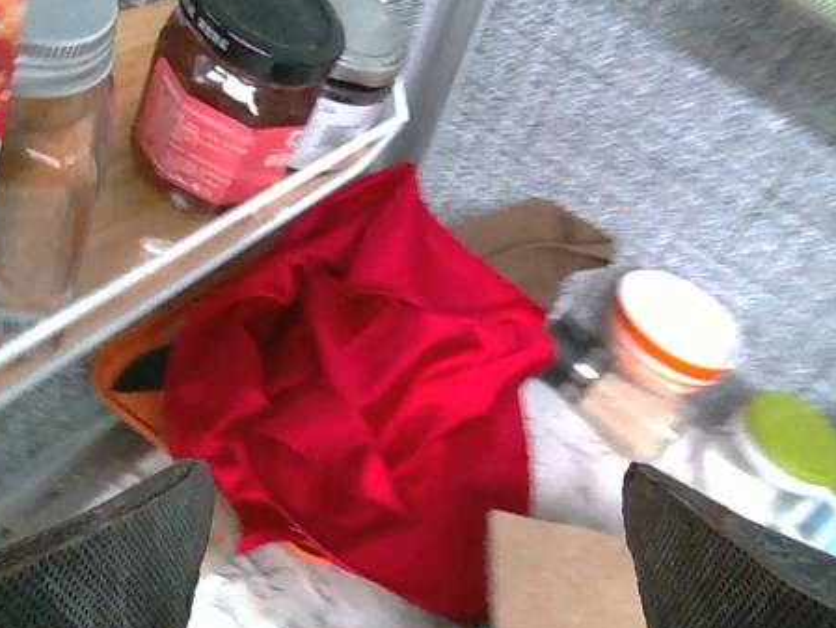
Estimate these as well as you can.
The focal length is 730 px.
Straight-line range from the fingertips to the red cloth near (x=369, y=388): 308 mm.
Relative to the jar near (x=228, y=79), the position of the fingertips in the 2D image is lower.
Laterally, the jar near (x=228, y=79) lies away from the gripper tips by 58 mm left.
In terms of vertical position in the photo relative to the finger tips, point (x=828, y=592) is further down.
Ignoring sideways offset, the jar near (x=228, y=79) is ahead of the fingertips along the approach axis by 149 mm.
